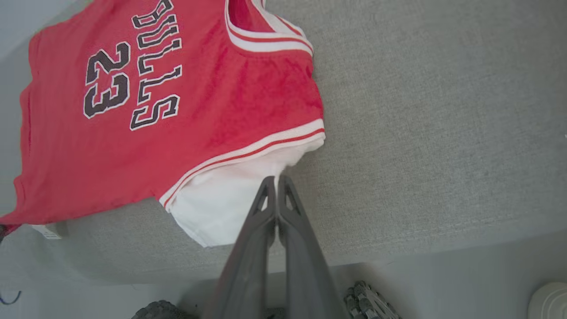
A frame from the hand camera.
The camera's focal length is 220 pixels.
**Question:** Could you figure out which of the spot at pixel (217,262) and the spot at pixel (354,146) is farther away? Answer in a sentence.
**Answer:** The spot at pixel (217,262) is the farther one.

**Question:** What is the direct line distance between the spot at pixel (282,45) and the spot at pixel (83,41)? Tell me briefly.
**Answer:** ~317 mm

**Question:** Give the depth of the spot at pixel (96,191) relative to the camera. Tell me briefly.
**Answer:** Depth: 257 mm.

